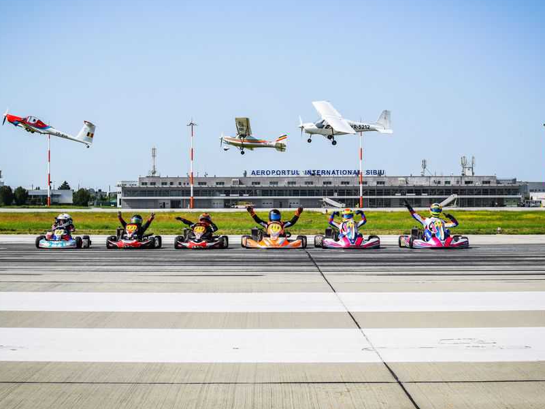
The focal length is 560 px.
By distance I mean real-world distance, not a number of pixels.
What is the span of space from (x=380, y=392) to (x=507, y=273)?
10.5 m

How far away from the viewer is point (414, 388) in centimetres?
584

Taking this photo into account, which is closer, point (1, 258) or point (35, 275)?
point (35, 275)

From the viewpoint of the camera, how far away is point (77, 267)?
16226mm

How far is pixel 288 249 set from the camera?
23797mm

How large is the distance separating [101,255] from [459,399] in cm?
1693

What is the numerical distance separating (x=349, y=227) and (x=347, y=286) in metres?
11.0

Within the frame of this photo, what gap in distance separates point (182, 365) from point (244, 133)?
51200 millimetres

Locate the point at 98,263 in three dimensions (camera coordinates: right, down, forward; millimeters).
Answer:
(-5512, 1859, 17698)

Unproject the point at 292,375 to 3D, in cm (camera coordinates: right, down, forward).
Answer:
(22, 191, 627)

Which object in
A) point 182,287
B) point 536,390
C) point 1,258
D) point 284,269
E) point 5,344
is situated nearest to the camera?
point 536,390

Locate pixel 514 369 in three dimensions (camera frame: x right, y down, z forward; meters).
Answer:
(2.77, 1.90, 6.49)

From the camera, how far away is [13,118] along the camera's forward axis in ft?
206

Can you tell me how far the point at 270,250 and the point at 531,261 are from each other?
9.90 metres

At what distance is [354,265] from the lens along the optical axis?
55.4 ft

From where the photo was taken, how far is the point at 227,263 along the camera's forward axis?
58.0 ft

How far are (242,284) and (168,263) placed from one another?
17.5 feet

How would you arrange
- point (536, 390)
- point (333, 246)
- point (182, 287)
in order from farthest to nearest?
point (333, 246)
point (182, 287)
point (536, 390)

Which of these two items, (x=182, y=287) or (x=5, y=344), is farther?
(x=182, y=287)

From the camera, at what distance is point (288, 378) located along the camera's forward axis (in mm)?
6210

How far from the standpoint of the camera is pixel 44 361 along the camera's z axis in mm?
6789

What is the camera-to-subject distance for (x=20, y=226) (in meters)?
43.2

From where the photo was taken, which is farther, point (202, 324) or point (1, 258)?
point (1, 258)
